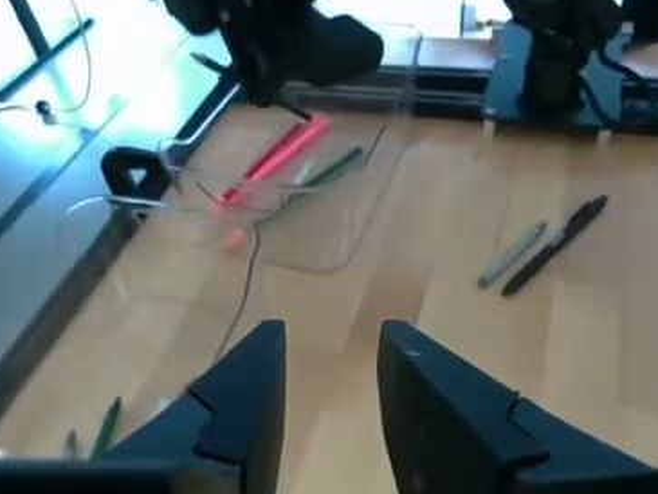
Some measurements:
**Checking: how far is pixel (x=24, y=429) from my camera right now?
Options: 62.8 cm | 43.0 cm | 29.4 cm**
43.0 cm

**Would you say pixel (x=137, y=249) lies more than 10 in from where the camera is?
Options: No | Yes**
Yes

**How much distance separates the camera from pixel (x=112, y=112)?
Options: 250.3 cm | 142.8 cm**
250.3 cm

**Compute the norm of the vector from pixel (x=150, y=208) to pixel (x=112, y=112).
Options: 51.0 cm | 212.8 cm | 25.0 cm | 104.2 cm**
212.8 cm

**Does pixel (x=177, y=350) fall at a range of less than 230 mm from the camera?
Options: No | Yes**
No

